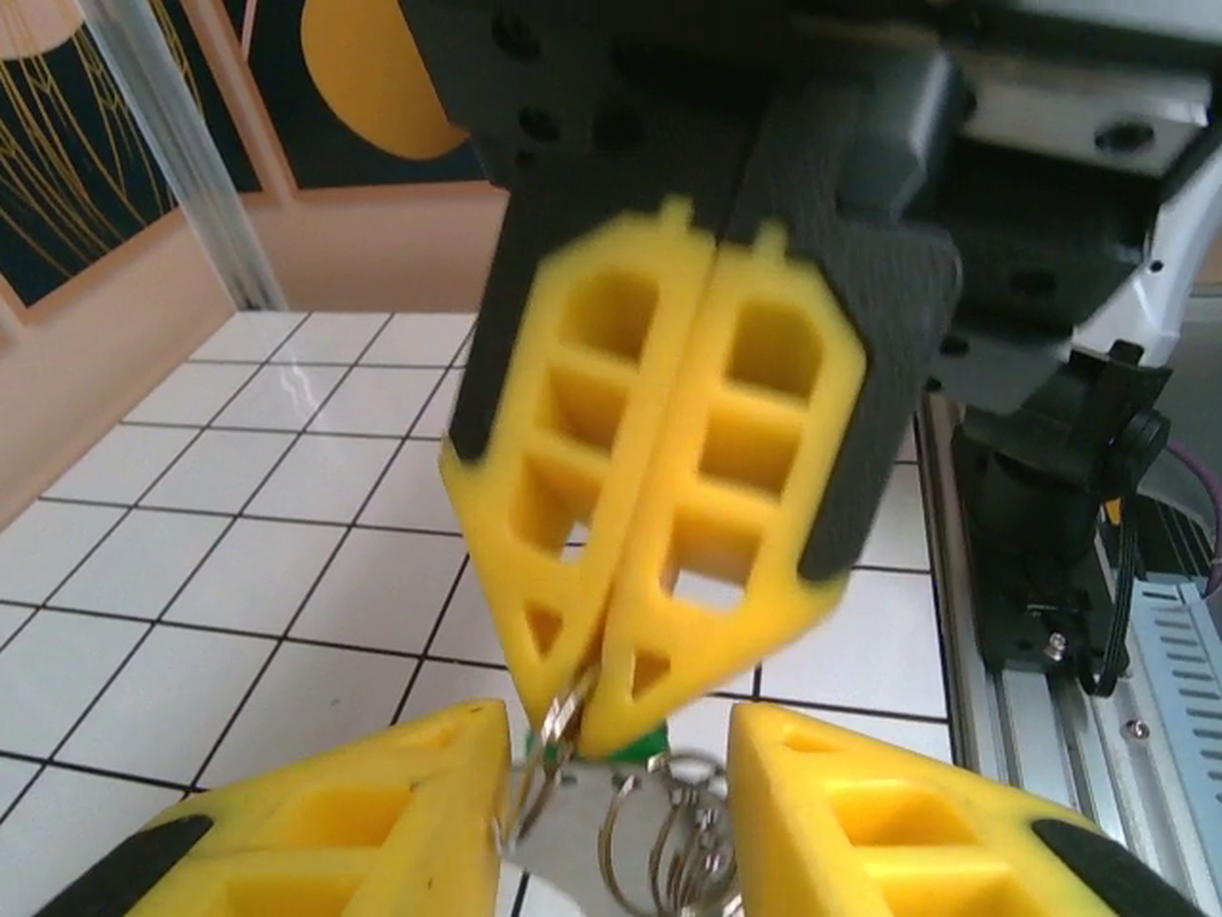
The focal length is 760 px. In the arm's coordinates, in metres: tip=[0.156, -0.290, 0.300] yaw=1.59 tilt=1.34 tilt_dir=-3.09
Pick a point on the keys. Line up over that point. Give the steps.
Keys: pixel (646, 742)
Spot straight below the gripper: (618, 737)
Error right in the picture ~ 0.003 m
Error up in the picture ~ 0.001 m
Picture right, in the arm's axes = (cos(yaw), sin(yaw)) = (cos(1.59), sin(1.59)) = (-0.019, 1.000)
Picture up, in the arm's axes = (-sin(yaw), cos(yaw)) = (-1.000, -0.019)
Move = error right * picture right + error up * picture up = 0.003 * (-0.019, 1.000) + 0.001 * (-1.000, -0.019) = (-0.001, 0.003) m
Target = tip + move = (0.156, -0.290) + (-0.001, 0.003) = (0.155, -0.287) m
Distance to move = sqrt((-0.001)**2 + 0.003**2) = 0.003 m
Already lined up (within 0.02 m)? 0.003 < 0.02, so yes
